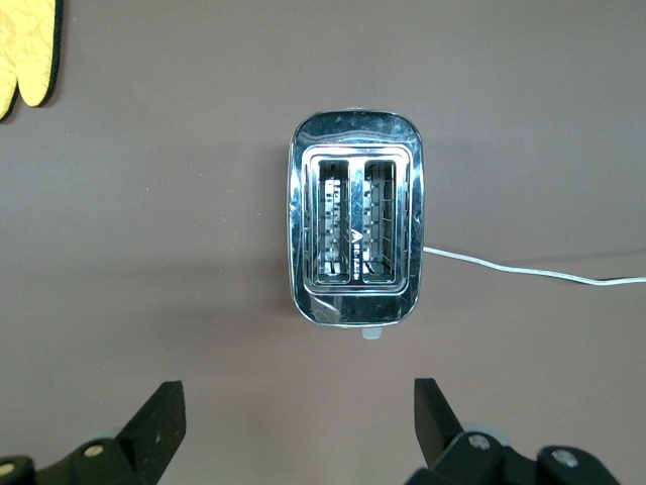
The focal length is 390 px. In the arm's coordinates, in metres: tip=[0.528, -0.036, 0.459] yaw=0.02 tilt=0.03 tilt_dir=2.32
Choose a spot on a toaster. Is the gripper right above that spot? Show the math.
Toaster: at (355, 230)
Where the gripper would land: (319, 273)
Error right in the picture ≈ 0.042 m
Error up in the picture ≈ 0.049 m
Picture right, in the arm's axes = (cos(yaw), sin(yaw)) = (cos(0.02), sin(0.02)) = (1.000, 0.020)
Picture up, in the arm's axes = (-sin(yaw), cos(yaw)) = (-0.020, 1.000)
Move = error right × picture right + error up × picture up = 0.042 × (1.000, 0.020) + 0.049 × (-0.020, 1.000) = (0.041, 0.050) m
Target = tip + move = (0.528, -0.036) + (0.041, 0.050) = (0.569, 0.014) m
Length of the move = √(0.041² + 0.050²) = 0.065 m
Lined up (within 0.02 m)? 0.065 ≥ 0.02, so no
